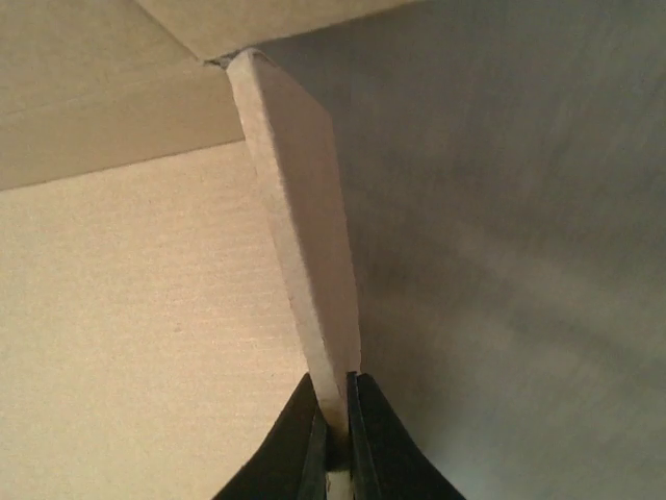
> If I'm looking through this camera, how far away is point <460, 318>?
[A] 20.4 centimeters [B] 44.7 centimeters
A
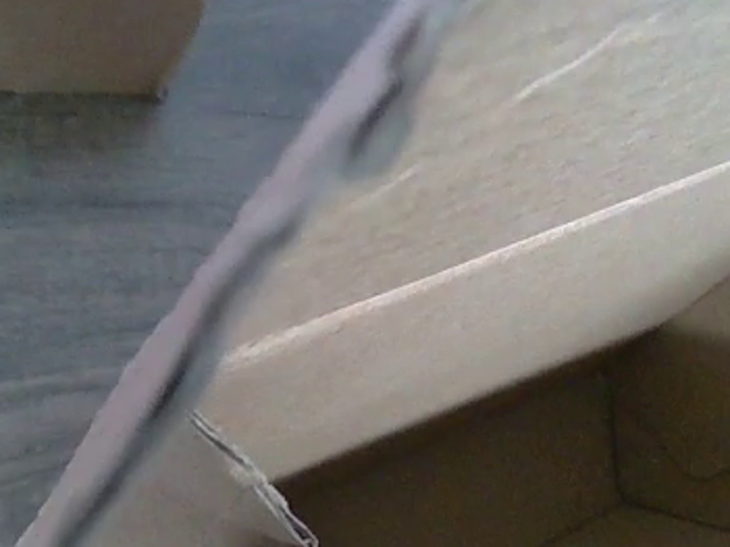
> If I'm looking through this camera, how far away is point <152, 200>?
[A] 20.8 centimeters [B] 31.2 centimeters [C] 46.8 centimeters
B
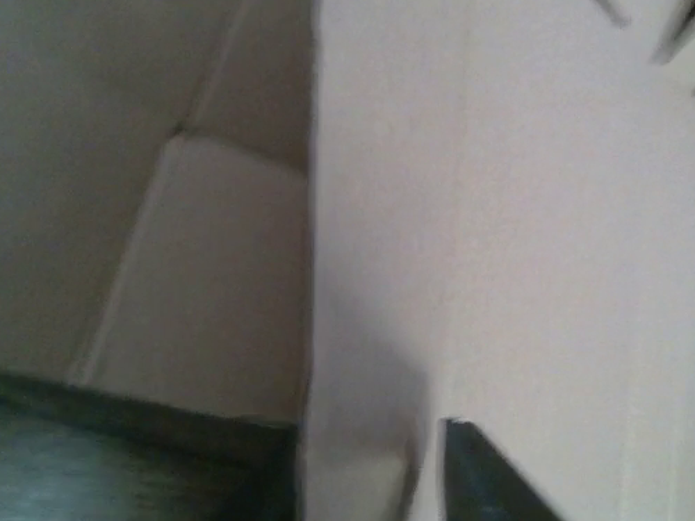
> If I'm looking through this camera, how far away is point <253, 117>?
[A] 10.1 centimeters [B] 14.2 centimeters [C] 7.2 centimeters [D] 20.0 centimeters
B
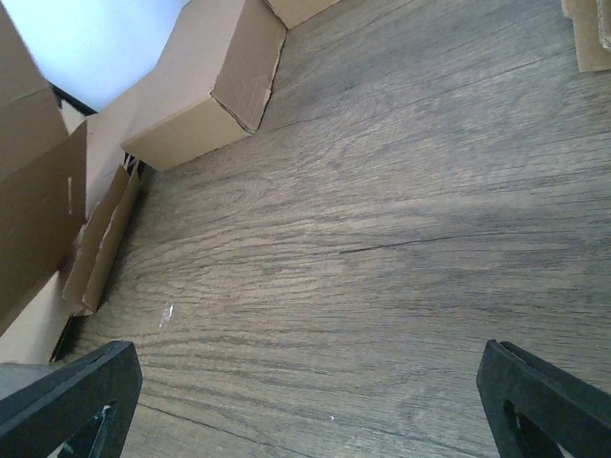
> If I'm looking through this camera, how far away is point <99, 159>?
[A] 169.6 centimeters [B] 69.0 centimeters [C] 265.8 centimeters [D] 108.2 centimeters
B
